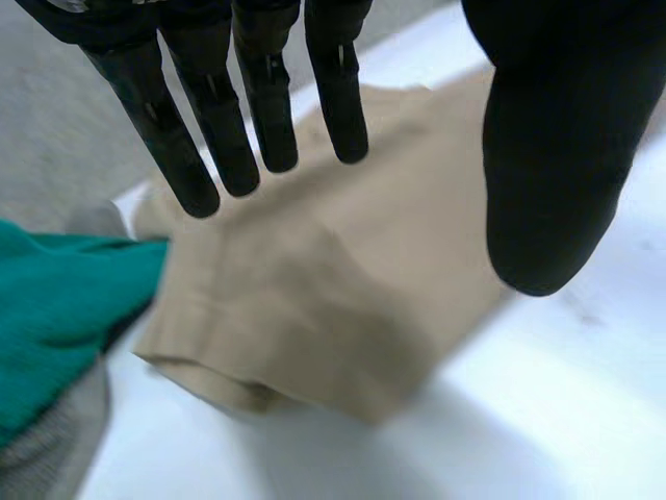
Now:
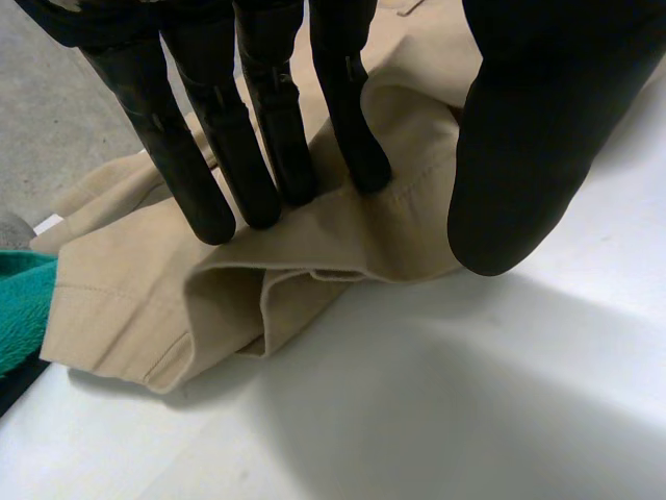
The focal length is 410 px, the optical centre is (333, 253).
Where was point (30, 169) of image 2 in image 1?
[106, 160]
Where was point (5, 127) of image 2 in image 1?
[93, 126]
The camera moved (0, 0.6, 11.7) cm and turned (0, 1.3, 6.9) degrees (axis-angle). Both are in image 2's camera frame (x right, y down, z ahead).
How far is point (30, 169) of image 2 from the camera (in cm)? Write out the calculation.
Match in image 1: (106, 160)
Lens distortion: small
With the camera's turn undone = (106, 160) rotated by (0, -1.3, -6.9) degrees = (84, 188)
Disparity in x = 84 − 30 = 54 px
Pixels from centre = 84 − 333 = -249 px
Depth = (focal length × move right − pixels from centre × move ahead) ÷ disparity = (410 × 0 − (-249) × 11.7) ÷ 54 = (0 − (-2913.3)) ÷ 54 = 2913.3 ÷ 54 = 54.0 cm
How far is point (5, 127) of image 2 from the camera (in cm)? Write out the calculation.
Match in image 1: (93, 126)
Lens distortion: small
With the camera's turn undone = (93, 126) rotated by (0, -1.3, -6.9) degrees = (67, 155)
Disparity in x = 67 − 5 = 62 px
Pixels from centre = 67 − 333 = -266 px
Depth = (focal length × move right − pixels from centre × move ahead) ÷ disparity = (410 × 0 − (-266) × 11.7) ÷ 62 = (0 − (-3112.2)) ÷ 62 = 3112.2 ÷ 62 = 50.2 cm
